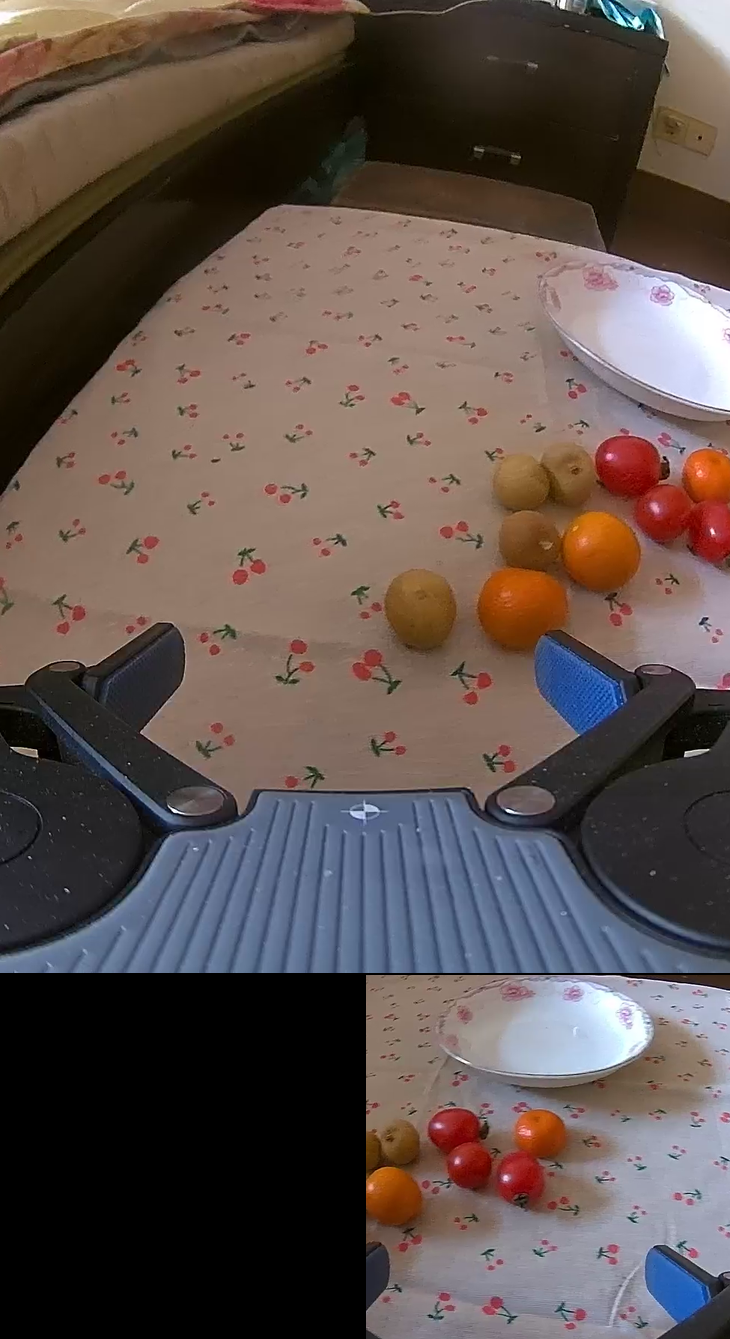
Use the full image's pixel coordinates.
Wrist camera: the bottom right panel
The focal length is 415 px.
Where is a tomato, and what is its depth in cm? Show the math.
Position in the image: (520, 1178)
Edge pixels: (518, 1205), (521, 1150)
Span in the image = sqrt((521 - 518)^2 + (1205 - 1150)^2) = 55 px
True span ≈ 3.3 cm
Distance from the camera = focal length * true span / span in the image = 415 * 3.3 / 55 = 24.9 cm
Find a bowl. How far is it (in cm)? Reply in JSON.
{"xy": [635, 1017], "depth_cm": 35.2}
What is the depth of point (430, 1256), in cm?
22.6
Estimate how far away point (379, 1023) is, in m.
0.42
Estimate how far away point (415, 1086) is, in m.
0.33
